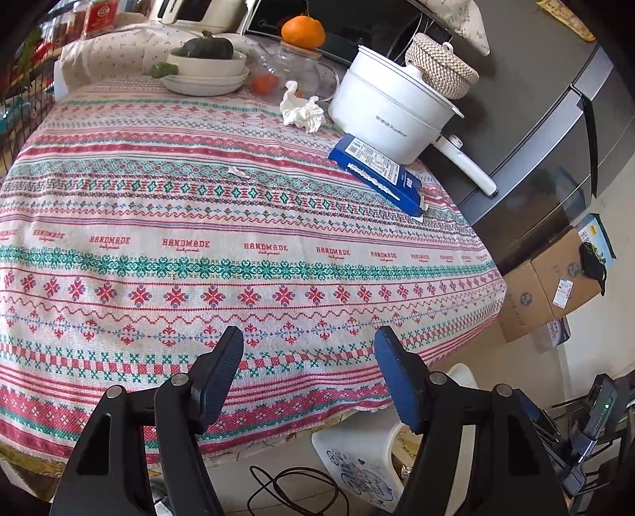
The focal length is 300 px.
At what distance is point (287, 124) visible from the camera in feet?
1.181

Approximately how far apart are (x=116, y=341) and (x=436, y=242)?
0.421 metres

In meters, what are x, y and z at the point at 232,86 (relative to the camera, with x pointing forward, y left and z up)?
(0.339, 0.138, 0.323)

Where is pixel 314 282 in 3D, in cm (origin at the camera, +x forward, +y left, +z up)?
(22.5, -0.4, -1.4)

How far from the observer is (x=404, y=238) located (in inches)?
12.90

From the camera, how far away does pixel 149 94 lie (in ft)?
0.924

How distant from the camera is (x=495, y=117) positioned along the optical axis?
432mm

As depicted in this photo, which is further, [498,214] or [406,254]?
[498,214]

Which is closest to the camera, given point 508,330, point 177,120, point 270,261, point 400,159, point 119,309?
point 119,309

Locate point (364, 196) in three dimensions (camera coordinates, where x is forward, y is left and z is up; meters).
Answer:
(0.338, -0.078, 0.102)

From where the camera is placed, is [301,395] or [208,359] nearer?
[208,359]

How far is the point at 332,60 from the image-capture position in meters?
0.452

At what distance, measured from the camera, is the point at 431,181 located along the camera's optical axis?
0.488 meters

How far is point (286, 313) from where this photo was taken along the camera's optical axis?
0.196 meters

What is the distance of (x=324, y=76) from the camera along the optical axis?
389mm

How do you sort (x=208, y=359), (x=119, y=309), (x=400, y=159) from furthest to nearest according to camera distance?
(x=400, y=159) > (x=119, y=309) > (x=208, y=359)

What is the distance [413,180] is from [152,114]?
0.443m

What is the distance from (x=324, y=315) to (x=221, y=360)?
0.455 ft

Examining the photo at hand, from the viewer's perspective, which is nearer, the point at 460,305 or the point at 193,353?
the point at 193,353

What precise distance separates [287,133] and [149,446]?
1.381 feet

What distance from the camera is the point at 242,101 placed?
362 millimetres

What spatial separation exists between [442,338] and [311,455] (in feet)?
1.186

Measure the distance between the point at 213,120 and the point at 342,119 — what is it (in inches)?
9.35
